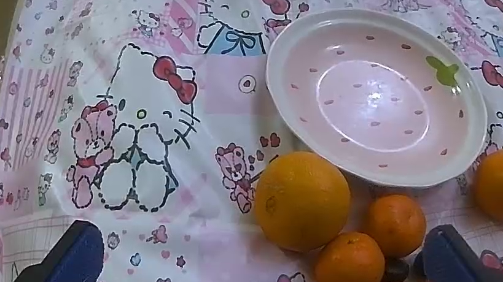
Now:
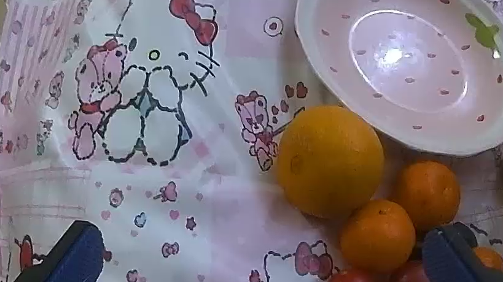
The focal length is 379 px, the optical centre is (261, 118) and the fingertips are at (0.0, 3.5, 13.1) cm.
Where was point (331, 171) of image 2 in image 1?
[302, 209]
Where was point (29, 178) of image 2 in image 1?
[31, 226]
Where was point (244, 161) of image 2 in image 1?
[226, 206]
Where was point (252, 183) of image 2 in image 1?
[233, 225]
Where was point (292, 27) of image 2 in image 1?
[264, 84]
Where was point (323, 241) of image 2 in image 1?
[301, 272]
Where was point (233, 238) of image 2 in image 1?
[219, 274]
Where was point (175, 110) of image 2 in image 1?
[162, 162]
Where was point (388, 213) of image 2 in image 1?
[357, 242]
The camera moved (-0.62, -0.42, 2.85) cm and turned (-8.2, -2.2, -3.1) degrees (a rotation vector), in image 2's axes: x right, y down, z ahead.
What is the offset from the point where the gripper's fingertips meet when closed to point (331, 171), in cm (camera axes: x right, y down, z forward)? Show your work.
In image 1: (302, 209)
Lens distortion: small
Corrected for the turn = (302, 209) rotated by (8.2, 2.2, 3.1) degrees = (312, 156)
Disparity in x = 312 − 331 = -19 px
Pixels from centre = 312 − 261 = 51 px
Depth = (focal length × move right − pixels from centre × move ahead) / disparity = (379 × (-0.62) − 51 × 2.85) / (-19) = (-234.98 − 145.35) / (-19) = -380.33 / (-19) = 20.0 cm
Right of the camera = (x − centre x) × depth / focal length = (331 − 261) × 20.0 / 379 = 3.7 cm
Down from the camera = (y − centre y) × depth / focal length = (171 − 118) × 20.0 / 379 = 2.8 cm
From the fingertips = (right, down, depth) − fingertips = (3.7, 2.8, 20.0) − (0.0, 3.5, 13.1) = (3.7, -0.7, 6.9) cm
Between the fingers? no
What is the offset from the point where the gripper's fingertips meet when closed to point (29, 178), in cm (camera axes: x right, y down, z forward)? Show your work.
In image 1: (31, 226)
Lens distortion: too large to triangulate
Depth ≈ 20.9 cm
Right of the camera ≈ -14.9 cm
Down from the camera ≈ 3.8 cm
From the fingertips = (right, down, depth) − fingertips = (-14.9, 3.8, 20.9) − (0.0, 3.5, 13.1) = (-14.9, 0.3, 7.8) cm
Between the fingers? no
